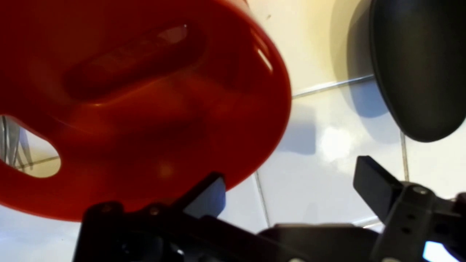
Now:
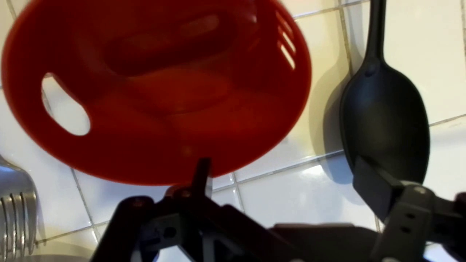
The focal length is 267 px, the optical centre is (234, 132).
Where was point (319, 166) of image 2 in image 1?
[340, 95]
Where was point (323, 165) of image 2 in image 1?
[346, 93]
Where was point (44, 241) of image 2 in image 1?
[33, 165]
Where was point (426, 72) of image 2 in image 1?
out of view
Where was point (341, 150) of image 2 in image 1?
[371, 75]
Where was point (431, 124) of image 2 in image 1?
out of view
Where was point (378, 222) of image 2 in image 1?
[407, 167]
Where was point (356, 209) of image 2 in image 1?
[382, 149]
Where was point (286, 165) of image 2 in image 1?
[301, 92]
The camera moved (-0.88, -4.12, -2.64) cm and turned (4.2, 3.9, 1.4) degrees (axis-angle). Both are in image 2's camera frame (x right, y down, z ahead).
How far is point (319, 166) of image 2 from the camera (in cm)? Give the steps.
Same point in image 1: (340, 95)
Lens distortion: small
Without the rotation = (340, 95) rotated by (-4.2, -3.9, -1.4) degrees = (318, 113)
Shift in y = 113 - 166 = -53 px
Pixels from centre = 113 - 132 = -19 px
Depth = (focal length * move down - pixels from centre * move ahead) / shift = (267 * (-4.12) - (-19) * (-2.64)) / (-53) = (-1100.04 - 50.16) / (-53) = -1150.2 / (-53) = 21.7 cm
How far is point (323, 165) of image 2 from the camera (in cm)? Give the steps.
Same point in image 1: (346, 93)
Lens distortion: small
Without the rotation = (346, 93) rotated by (-4.2, -3.9, -1.4) degrees = (324, 111)
Shift in y = 111 - 165 = -54 px
Pixels from centre = 111 - 132 = -21 px
Depth = (focal length * move down - pixels from centre * move ahead) / shift = (267 * (-4.12) - (-21) * (-2.64)) / (-54) = (-1100.04 - 55.44) / (-54) = -1155.48 / (-54) = 21.4 cm
